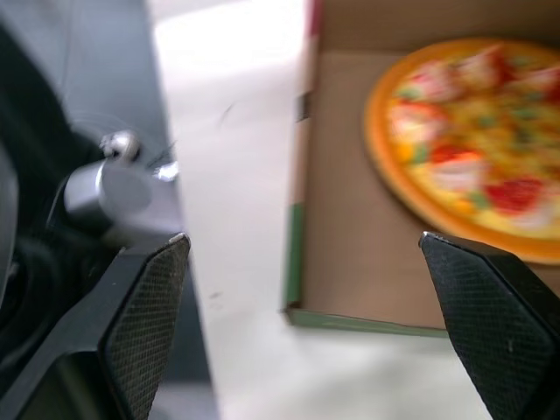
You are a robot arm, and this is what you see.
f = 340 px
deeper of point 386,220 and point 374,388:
Point 386,220
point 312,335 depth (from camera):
178mm
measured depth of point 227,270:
197mm
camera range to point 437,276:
95mm
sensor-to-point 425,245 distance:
102mm
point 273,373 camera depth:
171mm
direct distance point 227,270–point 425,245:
123mm
